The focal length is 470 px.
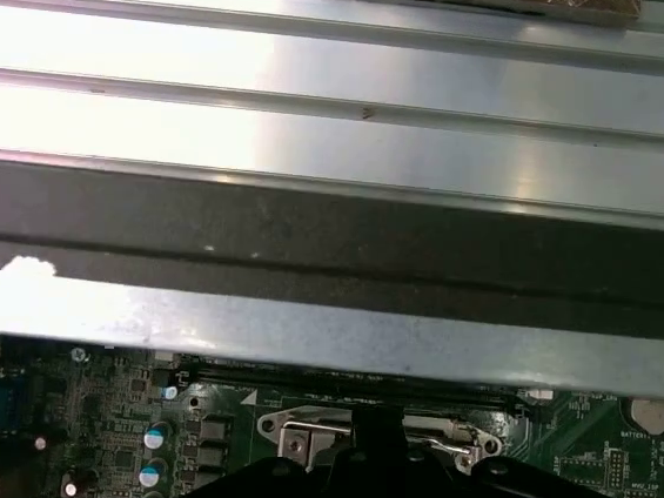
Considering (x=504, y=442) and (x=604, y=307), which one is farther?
(x=504, y=442)

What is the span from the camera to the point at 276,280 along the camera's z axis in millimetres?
50

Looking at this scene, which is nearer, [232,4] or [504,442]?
[504,442]

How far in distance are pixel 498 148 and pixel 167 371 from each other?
18.2 centimetres

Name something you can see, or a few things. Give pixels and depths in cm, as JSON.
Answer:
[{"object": "cover", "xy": [314, 438], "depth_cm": 19.0}, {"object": "case wall", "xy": [349, 217], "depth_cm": 5.0}]

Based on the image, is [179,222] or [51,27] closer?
[179,222]

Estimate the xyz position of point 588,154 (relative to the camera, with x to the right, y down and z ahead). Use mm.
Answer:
(128, -47, 227)

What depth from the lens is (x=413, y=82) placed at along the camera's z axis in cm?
22.9

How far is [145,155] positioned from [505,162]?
17.6 cm

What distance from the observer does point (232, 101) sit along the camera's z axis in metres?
0.23

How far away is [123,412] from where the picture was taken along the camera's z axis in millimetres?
197

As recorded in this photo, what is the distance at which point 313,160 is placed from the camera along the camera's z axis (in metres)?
0.23

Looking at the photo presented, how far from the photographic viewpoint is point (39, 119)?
9.01 inches

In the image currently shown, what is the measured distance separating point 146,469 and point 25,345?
0.07 metres

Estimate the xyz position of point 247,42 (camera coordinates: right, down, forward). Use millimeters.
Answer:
(-42, -102, 230)

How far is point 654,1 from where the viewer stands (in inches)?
9.07

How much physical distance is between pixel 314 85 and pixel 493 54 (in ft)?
0.30

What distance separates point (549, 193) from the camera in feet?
0.74
